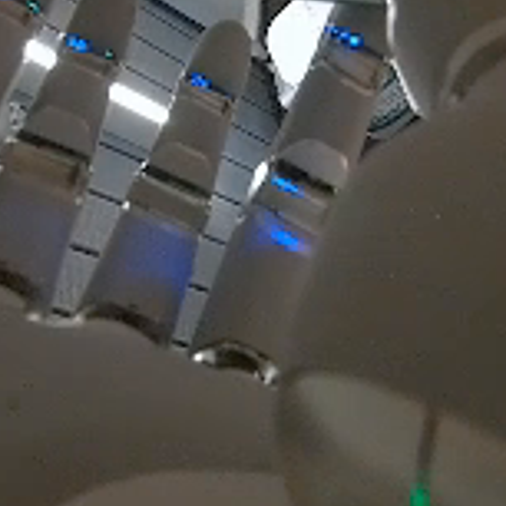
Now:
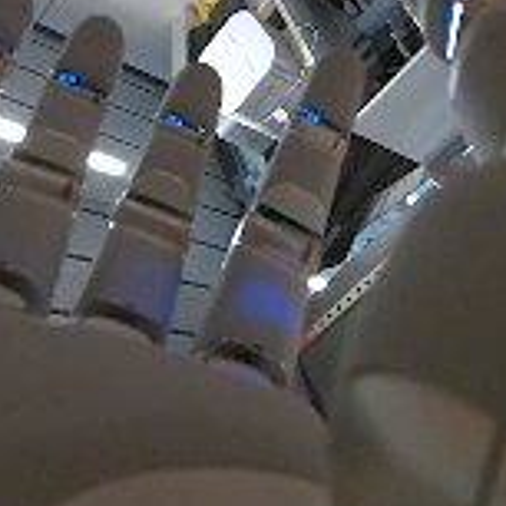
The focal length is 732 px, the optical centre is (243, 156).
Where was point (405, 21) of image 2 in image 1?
hidden
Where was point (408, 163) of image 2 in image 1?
hidden
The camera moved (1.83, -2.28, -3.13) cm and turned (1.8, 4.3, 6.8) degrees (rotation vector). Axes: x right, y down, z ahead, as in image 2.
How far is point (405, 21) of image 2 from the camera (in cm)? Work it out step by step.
In image 1: hidden, so can't triangulate
Estimated depth ≈ 238.0 cm
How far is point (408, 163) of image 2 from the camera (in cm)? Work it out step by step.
In image 1: hidden, so can't triangulate
Estimated depth ≈ 257.1 cm
